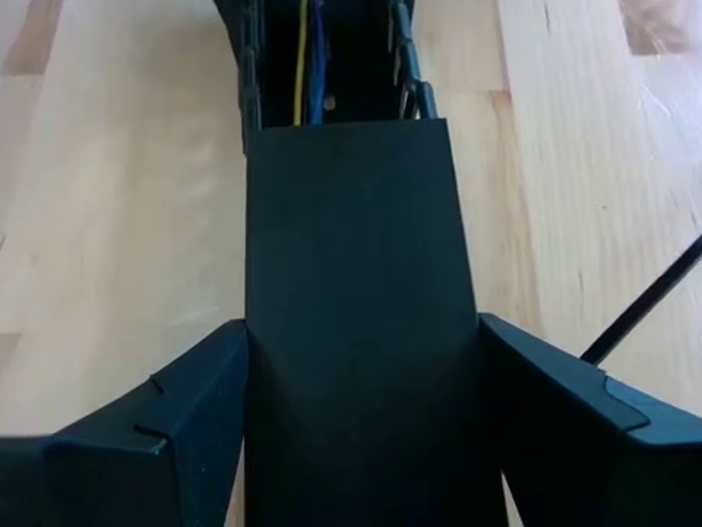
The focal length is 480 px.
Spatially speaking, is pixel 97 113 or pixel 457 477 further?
pixel 97 113

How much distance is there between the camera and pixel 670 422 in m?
0.063

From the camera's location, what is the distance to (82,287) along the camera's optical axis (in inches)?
6.78

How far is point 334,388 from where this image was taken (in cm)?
8.7

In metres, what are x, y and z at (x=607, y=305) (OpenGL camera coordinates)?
(0.091, -0.015, -0.171)

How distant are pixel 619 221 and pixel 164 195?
0.173 m

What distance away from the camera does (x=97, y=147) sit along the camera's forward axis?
189 mm

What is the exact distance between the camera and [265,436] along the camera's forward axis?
0.272ft

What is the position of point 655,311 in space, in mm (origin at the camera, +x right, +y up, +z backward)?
(108, -17, -170)

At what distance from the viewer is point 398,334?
0.297ft

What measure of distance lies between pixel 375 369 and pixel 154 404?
0.129 ft

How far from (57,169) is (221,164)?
0.219 feet

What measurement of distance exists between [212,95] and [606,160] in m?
0.160

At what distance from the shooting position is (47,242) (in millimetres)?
177

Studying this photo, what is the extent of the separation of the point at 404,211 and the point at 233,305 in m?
0.091

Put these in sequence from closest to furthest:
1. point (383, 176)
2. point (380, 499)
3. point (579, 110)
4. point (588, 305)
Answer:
point (380, 499) → point (383, 176) → point (588, 305) → point (579, 110)

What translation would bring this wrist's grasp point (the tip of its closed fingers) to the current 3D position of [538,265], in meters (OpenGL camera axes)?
(0.062, 0.018, -0.067)

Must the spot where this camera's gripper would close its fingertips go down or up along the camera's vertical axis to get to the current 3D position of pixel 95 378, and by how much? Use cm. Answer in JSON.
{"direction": "down", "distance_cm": 2.2}

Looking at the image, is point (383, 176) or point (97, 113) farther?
point (97, 113)

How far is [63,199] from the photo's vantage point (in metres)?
0.182

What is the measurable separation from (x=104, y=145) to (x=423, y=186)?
5.85 inches

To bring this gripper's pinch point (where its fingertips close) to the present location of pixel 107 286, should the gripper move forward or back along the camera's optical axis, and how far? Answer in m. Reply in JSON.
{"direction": "forward", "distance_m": 0.063}

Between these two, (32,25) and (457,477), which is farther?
(32,25)

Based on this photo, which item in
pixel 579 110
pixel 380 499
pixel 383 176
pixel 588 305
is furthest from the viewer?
pixel 579 110

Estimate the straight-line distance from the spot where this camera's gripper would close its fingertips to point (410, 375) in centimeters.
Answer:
2.2

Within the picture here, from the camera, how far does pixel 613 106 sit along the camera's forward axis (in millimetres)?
194

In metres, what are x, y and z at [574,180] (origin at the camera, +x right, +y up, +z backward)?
(0.086, 0.032, -0.186)
